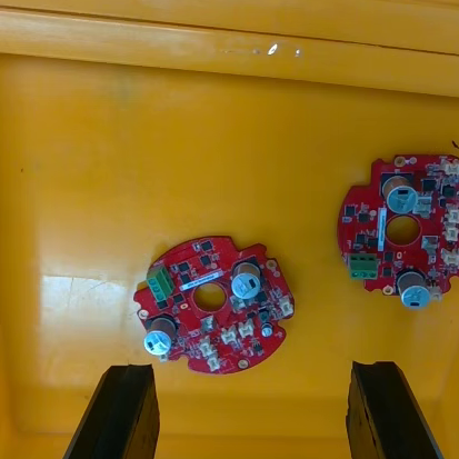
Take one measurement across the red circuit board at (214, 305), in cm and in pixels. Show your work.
Real size ≈ 7.2 cm
Edges: (176, 325), (280, 273)
Size in the image = sqrt((280 - 176)^2 + (325 - 273)^2) = 116 px
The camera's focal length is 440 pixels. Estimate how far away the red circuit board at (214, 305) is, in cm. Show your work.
Distance = focal length * real size / size in the image = 440 * 7.2 / 116 = 27.3 cm
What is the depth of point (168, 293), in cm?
24.9
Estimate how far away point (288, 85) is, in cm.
22.4
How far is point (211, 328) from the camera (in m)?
0.26
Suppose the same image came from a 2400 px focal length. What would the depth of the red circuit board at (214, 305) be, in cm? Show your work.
Distance = focal length * real size / size in the image = 2400 * 7.2 / 116 = 149.0 cm
